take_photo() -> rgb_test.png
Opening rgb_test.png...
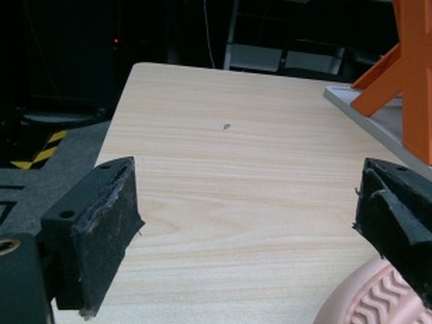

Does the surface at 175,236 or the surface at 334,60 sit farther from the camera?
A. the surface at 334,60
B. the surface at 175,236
A

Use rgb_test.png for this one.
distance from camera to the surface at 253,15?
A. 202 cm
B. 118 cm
A

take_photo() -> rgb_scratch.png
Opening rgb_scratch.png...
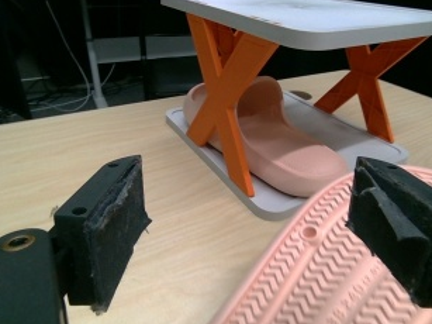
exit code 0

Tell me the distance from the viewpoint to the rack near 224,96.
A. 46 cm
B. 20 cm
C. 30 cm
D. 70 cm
C

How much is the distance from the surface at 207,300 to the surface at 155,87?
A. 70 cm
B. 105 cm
B

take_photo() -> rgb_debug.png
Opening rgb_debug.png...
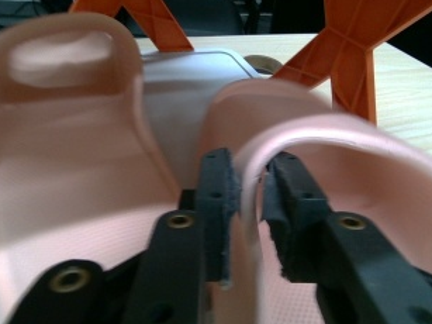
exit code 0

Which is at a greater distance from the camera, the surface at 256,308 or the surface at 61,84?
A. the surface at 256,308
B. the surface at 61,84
B

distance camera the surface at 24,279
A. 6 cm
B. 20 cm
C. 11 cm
C

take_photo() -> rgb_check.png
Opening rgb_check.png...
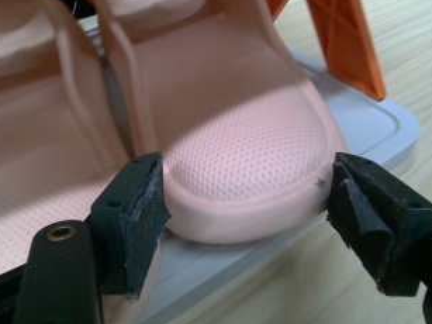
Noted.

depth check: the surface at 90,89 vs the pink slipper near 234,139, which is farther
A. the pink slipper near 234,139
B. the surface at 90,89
B

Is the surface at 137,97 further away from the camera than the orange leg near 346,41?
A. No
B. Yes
A

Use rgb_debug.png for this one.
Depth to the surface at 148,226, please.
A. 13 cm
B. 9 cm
A

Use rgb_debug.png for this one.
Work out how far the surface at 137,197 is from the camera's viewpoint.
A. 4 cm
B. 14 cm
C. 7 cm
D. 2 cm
B

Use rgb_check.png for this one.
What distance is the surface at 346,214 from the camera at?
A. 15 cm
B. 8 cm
B

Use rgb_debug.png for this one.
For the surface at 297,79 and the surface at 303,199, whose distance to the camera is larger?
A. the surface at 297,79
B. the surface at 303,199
A

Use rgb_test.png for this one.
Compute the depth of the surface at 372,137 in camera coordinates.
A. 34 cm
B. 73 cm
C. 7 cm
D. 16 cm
A

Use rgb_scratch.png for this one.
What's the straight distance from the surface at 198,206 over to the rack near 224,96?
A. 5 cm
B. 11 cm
B

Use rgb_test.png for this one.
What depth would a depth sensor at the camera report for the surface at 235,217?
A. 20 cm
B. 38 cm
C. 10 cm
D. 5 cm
A

